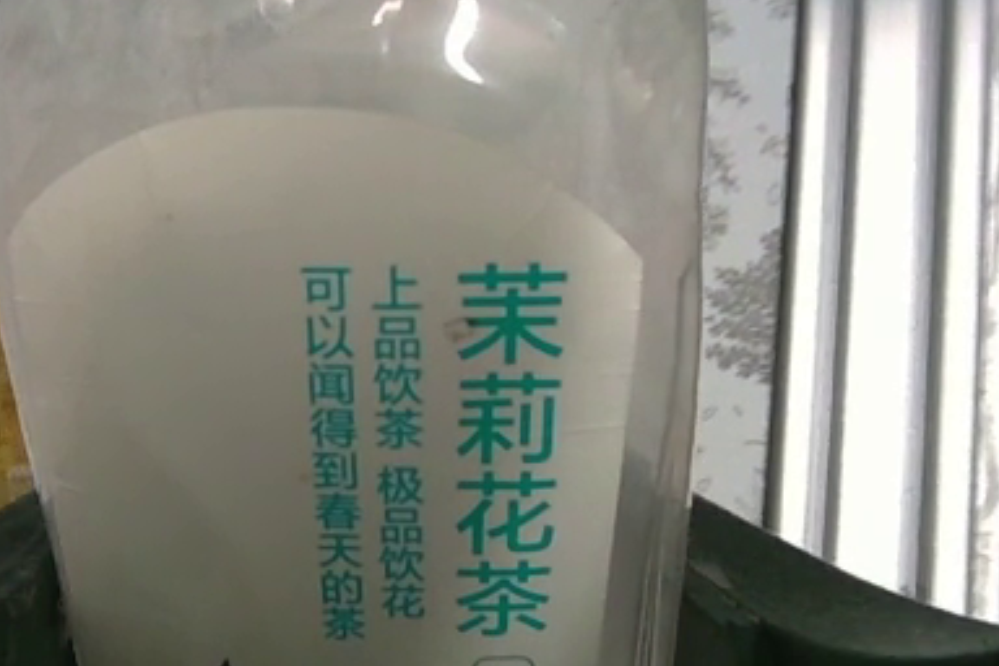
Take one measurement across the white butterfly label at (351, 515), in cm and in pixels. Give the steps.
True size ≈ 4.3 cm
Opposite edges: (53, 515), (615, 515)
Size in the image = 615 − 53 = 562 px
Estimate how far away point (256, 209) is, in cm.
6.4
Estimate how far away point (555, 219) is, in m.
0.06
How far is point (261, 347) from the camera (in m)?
0.07
